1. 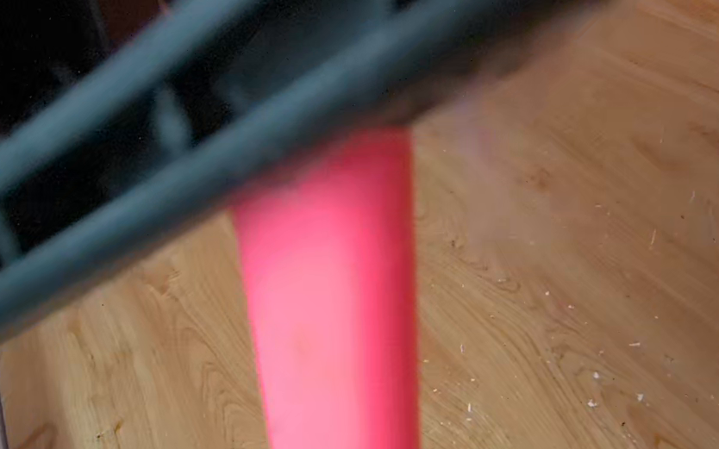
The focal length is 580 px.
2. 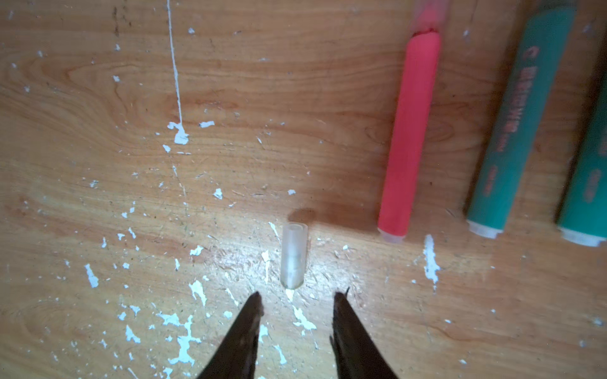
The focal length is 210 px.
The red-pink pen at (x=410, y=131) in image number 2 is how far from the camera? 10.7 cm
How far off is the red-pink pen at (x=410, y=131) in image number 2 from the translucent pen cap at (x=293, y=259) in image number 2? 9.2 cm
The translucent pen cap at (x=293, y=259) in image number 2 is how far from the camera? 12.8 cm
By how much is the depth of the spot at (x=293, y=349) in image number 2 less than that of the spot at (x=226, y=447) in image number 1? 25.9 cm
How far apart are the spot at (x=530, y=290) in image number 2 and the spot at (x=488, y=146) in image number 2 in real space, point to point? 8.2 cm
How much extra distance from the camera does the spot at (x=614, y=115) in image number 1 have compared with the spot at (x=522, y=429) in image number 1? 12.5 cm
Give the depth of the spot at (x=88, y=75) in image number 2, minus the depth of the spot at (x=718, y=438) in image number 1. -17.1 cm
